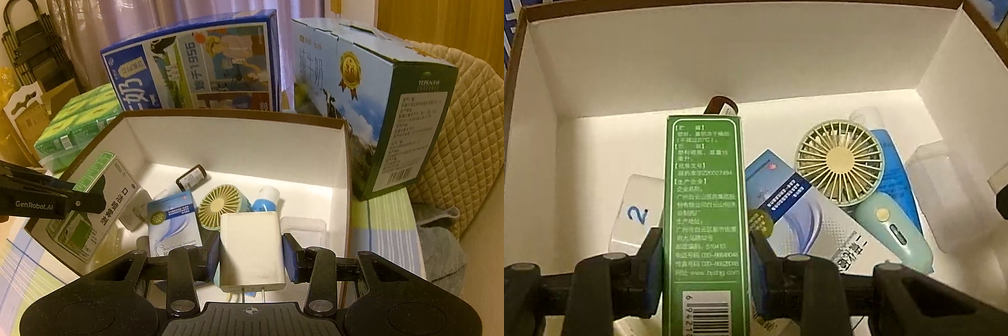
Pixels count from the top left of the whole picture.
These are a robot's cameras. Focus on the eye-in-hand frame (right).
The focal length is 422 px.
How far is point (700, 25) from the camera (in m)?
0.277
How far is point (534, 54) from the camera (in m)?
0.260
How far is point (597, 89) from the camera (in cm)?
30.8
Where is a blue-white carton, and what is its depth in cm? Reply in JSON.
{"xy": [804, 218], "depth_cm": 25.1}
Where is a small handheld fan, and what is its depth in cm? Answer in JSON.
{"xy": [854, 184], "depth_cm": 26.9}
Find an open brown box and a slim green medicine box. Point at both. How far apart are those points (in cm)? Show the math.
Open brown box: at (533, 72), depth ≈ 25.6 cm
Slim green medicine box: at (707, 224), depth ≈ 14.3 cm
Gap in the image plane ≈ 13.5 cm
Depth gap = 25.6 - 14.3 = 11.3 cm
Total distance = sqrt(gap in the image plane^2 + depth gap^2) = sqrt(13.5^2 + 11.3^2) = 17.6 cm
